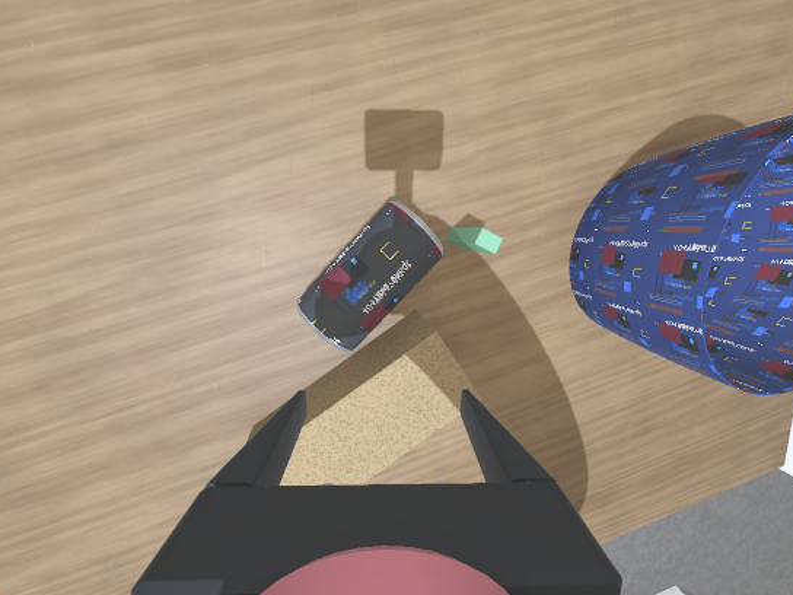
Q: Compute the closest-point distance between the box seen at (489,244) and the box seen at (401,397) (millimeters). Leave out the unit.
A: 75
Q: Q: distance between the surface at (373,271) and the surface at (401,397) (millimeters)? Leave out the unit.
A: 109
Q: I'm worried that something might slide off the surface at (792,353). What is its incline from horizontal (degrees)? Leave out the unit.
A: 88
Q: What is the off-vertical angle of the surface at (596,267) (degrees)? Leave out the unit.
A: 6
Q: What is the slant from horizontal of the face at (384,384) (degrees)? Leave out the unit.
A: 0
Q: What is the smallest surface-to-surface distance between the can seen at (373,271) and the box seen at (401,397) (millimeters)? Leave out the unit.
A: 17
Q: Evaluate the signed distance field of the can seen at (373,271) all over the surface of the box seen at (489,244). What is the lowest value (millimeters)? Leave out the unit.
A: 18
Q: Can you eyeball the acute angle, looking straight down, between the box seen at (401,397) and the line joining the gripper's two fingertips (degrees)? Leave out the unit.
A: 35
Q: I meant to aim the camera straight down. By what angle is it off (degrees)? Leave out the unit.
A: 16
